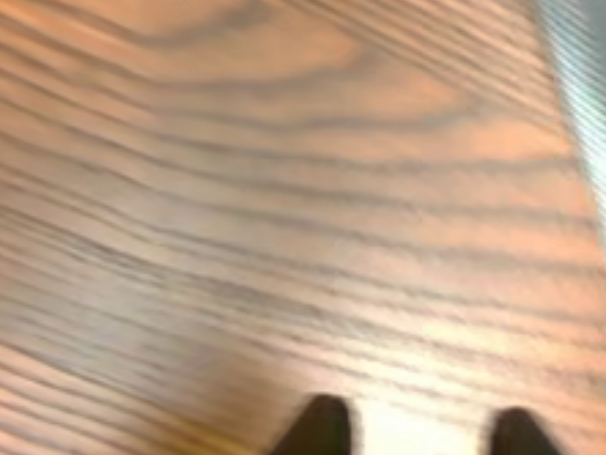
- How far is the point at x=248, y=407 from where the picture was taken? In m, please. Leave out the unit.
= 0.267
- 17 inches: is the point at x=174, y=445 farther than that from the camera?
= No
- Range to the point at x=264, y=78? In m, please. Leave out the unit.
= 0.230
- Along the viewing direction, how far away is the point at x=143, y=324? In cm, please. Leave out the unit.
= 26.2
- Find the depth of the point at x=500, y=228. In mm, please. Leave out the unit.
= 237
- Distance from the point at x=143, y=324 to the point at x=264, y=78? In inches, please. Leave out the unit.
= 3.1
